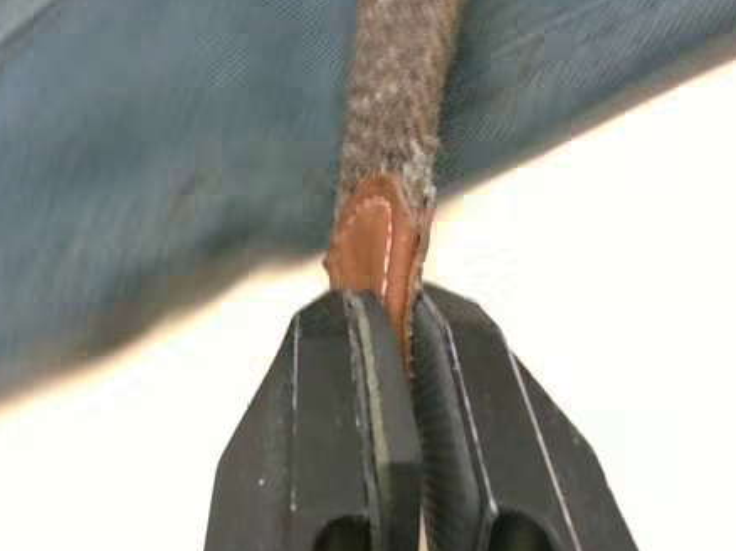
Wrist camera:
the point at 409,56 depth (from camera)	11 centimetres.
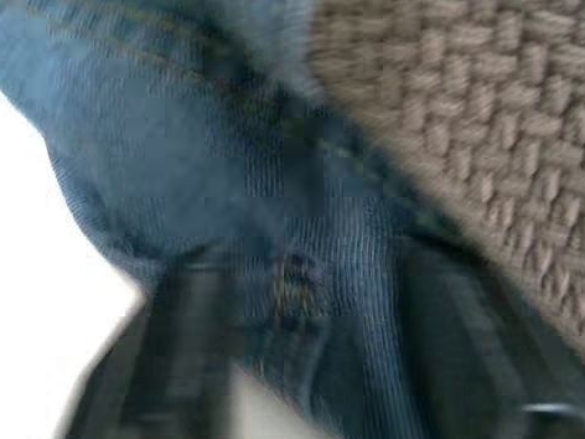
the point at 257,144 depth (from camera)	10 centimetres.
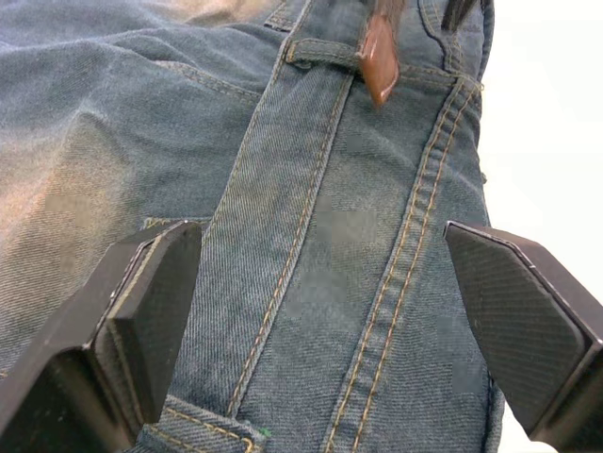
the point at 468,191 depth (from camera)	20 centimetres.
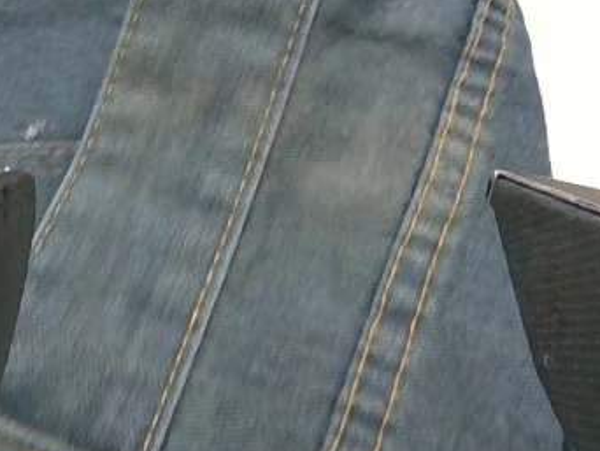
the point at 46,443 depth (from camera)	15 centimetres.
